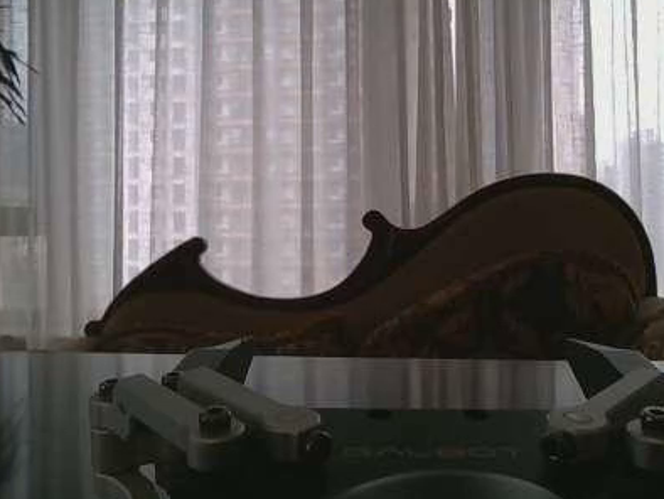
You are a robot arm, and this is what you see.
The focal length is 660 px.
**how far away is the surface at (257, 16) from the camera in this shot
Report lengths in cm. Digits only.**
258

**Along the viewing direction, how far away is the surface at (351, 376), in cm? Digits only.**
64

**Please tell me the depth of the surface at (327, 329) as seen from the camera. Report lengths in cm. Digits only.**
180

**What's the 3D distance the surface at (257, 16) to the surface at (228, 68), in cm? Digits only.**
24

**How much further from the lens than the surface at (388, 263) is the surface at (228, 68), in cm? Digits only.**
64

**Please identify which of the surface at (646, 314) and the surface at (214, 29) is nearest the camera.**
surface at (646, 314)

